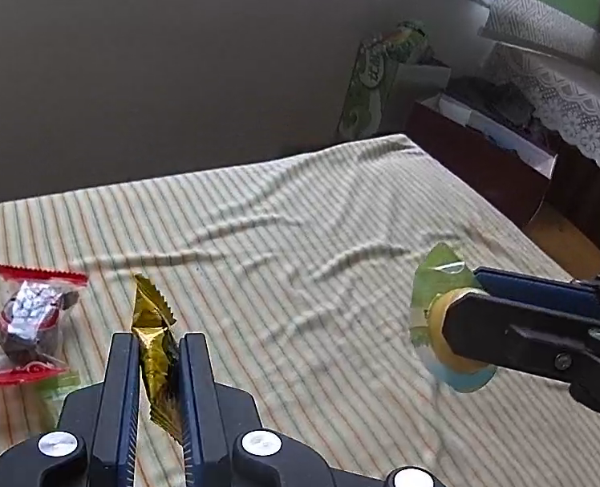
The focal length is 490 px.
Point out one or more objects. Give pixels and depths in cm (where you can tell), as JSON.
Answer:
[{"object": "gold foil snack packet", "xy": [154, 354], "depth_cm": 10.5}, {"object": "small green packet", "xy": [56, 387]}]

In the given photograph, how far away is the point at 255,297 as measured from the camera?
12.21 inches

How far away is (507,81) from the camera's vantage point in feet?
3.948

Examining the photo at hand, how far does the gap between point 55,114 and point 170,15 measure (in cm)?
23.5

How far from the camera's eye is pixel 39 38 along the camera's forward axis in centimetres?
57.7

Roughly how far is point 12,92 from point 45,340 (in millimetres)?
551

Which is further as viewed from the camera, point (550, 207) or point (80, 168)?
point (550, 207)

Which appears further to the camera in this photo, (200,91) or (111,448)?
(200,91)

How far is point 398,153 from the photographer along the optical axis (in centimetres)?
52.8

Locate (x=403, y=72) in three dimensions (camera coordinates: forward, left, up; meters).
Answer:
(0.924, -0.217, 0.326)

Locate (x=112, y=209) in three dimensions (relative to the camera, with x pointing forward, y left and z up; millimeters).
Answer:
(334, 133, 24)

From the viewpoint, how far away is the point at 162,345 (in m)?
0.108

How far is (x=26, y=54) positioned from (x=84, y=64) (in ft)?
0.298

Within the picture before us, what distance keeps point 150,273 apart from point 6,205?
0.401 feet

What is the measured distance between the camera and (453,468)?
245 mm

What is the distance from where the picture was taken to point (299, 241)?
365 millimetres

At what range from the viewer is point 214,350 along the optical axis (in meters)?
0.269

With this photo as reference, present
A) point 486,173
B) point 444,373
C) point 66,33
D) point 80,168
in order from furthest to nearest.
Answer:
point 486,173 → point 80,168 → point 66,33 → point 444,373
